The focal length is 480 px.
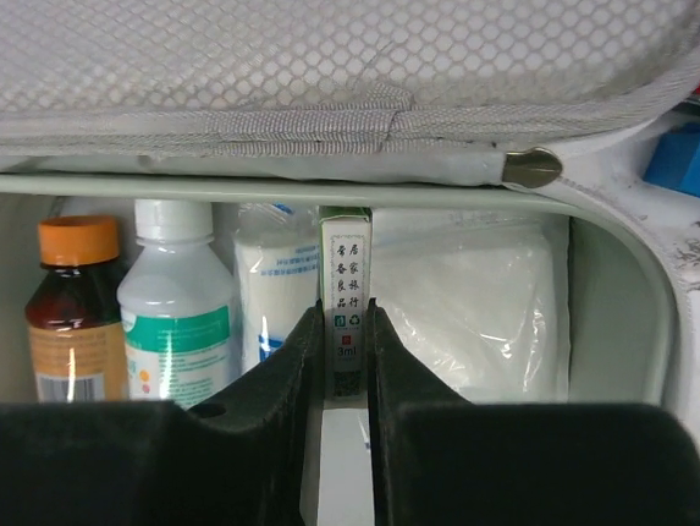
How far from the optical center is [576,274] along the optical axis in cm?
17.6

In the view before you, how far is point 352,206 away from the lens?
0.421 feet

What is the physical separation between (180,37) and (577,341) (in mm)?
165

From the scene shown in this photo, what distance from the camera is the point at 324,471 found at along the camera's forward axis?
0.24 meters

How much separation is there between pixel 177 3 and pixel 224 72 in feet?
0.08

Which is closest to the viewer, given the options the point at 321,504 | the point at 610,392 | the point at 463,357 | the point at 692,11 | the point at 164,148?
the point at 692,11

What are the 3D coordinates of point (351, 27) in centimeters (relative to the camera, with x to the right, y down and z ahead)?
(0.0, -5.3, 10.7)

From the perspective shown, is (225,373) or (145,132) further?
(225,373)

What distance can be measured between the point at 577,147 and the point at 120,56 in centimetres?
11.0

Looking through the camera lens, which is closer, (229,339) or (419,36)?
(419,36)

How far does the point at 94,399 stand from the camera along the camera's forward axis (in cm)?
20.4

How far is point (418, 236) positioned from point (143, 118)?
0.355 ft

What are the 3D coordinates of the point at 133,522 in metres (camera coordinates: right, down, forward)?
(-0.015, 0.018, 0.034)

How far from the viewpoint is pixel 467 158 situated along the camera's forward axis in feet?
0.36

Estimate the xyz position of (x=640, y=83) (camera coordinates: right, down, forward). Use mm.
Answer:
(61, -37, 97)

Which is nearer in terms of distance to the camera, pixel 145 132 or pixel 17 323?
pixel 145 132

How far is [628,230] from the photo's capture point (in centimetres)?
11.3

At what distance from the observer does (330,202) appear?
0.418ft

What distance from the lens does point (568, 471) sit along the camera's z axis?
0.100 ft

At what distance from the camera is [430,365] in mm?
195

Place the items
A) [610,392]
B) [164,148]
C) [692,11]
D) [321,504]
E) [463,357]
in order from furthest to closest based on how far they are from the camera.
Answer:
[321,504], [463,357], [610,392], [164,148], [692,11]

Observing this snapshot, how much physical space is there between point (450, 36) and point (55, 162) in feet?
0.34

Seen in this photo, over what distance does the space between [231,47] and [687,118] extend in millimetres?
161
